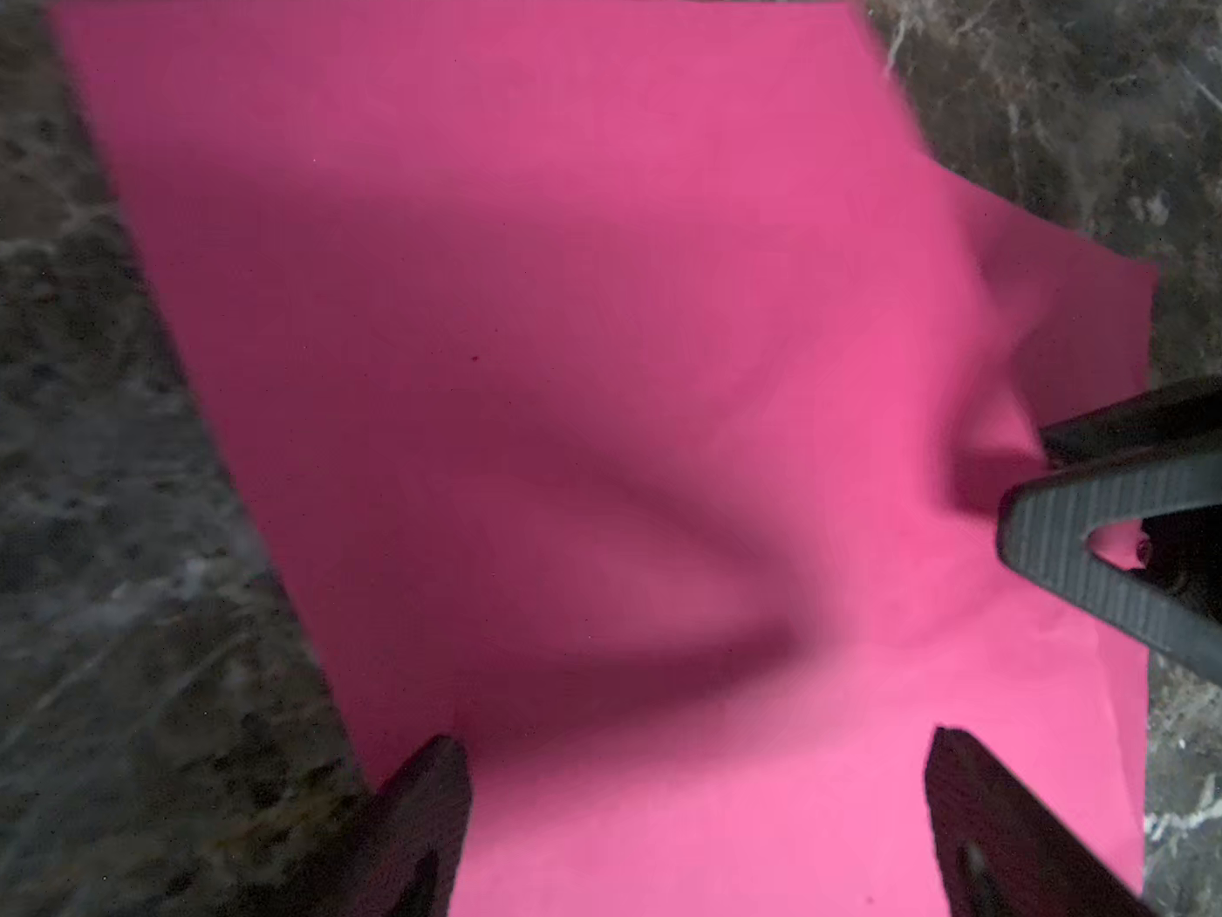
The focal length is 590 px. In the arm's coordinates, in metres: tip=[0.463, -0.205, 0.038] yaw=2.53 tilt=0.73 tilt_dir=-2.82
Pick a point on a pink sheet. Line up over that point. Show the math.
Pink sheet: pixel (608, 358)
Where the gripper would land: (646, 719)
Offset right in the picture: about -0.009 m
Offset up in the picture: about 0.063 m
Picture right, in the arm's axes = (cos(yaw), sin(yaw)) = (cos(2.53), sin(2.53)) = (-0.819, 0.574)
Picture up, in the arm's axes = (-sin(yaw), cos(yaw)) = (-0.574, -0.819)
Move = offset right * picture right + offset up * picture up = -0.009 * (-0.819, 0.574) + 0.063 * (-0.574, -0.819) = (-0.029, -0.057) m
Goal = tip + move = (0.463, -0.205) + (-0.029, -0.057) = (0.434, -0.262) m
Length of the move = sqrt((-0.029)^2 + (-0.057)^2) = 0.064 m
Lined up to begin with (within 0.02 m)? 0.064 >= 0.02, so no
